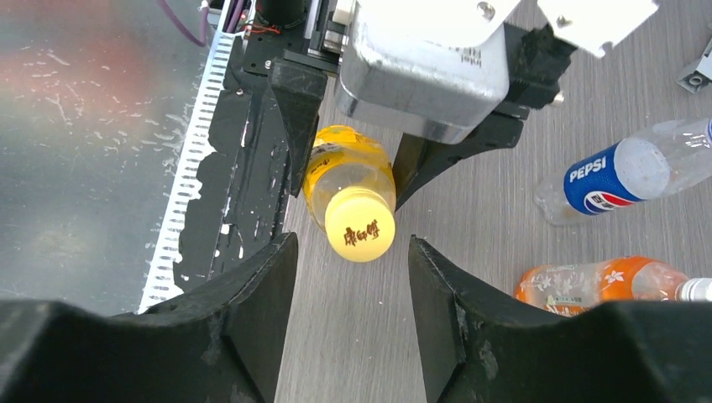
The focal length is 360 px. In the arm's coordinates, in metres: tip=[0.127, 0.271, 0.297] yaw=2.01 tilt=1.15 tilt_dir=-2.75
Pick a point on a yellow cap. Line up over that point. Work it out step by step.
Yellow cap: at (359, 222)
Going straight down, the gripper lands at: (349, 245)
Offset right in the picture ≈ 0.004 m
Offset up in the picture ≈ 0.009 m
Picture right, in the arm's axes = (cos(yaw), sin(yaw)) = (cos(2.01), sin(2.01)) = (-0.425, 0.905)
Picture up, in the arm's axes = (-sin(yaw), cos(yaw)) = (-0.905, -0.425)
Move = offset right × picture right + offset up × picture up = 0.004 × (-0.425, 0.905) + 0.009 × (-0.905, -0.425) = (-0.010, 0.000) m
New position = tip + move = (0.127, 0.271) + (-0.010, 0.000) = (0.117, 0.271) m
Length of the move = √((-0.010)² + 0.000²) = 0.010 m
Already lined up (within 0.02 m)? 0.010 < 0.02, so yes
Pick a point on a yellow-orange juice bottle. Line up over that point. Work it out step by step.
Yellow-orange juice bottle: at (354, 155)
Going straight down, the gripper lands at: (349, 245)
Offset right in the picture ≈ 0.006 m
Offset up in the picture ≈ 0.059 m
Picture right, in the arm's axes = (cos(yaw), sin(yaw)) = (cos(2.01), sin(2.01)) = (-0.425, 0.905)
Picture up, in the arm's axes = (-sin(yaw), cos(yaw)) = (-0.905, -0.425)
Move = offset right × picture right + offset up × picture up = 0.006 × (-0.425, 0.905) + 0.059 × (-0.905, -0.425) = (-0.056, -0.020) m
New position = tip + move = (0.127, 0.271) + (-0.056, -0.020) = (0.071, 0.251) m
Length of the move = √((-0.056)² + (-0.020)²) = 0.059 m
Already lined up (within 0.02 m)? 0.059 ≥ 0.02, so no
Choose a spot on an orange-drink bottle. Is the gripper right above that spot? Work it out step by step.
Orange-drink bottle: at (562, 289)
Going straight down, the gripper lands at: (349, 245)
Offset right in the picture ≈ 0.223 m
Offset up in the picture ≈ -0.011 m
Picture right, in the arm's axes = (cos(yaw), sin(yaw)) = (cos(2.01), sin(2.01)) = (-0.425, 0.905)
Picture up, in the arm's axes = (-sin(yaw), cos(yaw)) = (-0.905, -0.425)
Move = offset right × picture right + offset up × picture up = 0.223 × (-0.425, 0.905) + (-0.011) × (-0.905, -0.425) = (-0.085, 0.206) m
New position = tip + move = (0.127, 0.271) + (-0.085, 0.206) = (0.042, 0.477) m
Length of the move = √((-0.085)² + 0.206²) = 0.223 m
Lined up (within 0.02 m)? 0.223 ≥ 0.02, so no
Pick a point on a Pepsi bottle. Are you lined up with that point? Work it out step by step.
Pepsi bottle: at (653, 164)
Going straight down, the gripper lands at: (349, 245)
Offset right in the picture ≈ 0.261 m
Offset up in the picture ≈ 0.088 m
Picture right, in the arm's axes = (cos(yaw), sin(yaw)) = (cos(2.01), sin(2.01)) = (-0.425, 0.905)
Picture up, in the arm's axes = (-sin(yaw), cos(yaw)) = (-0.905, -0.425)
Move = offset right × picture right + offset up × picture up = 0.261 × (-0.425, 0.905) + 0.088 × (-0.905, -0.425) = (-0.191, 0.199) m
New position = tip + move = (0.127, 0.271) + (-0.191, 0.199) = (-0.064, 0.470) m
Length of the move = √((-0.191)² + 0.199²) = 0.276 m
Lined up (within 0.02 m)? 0.276 ≥ 0.02, so no
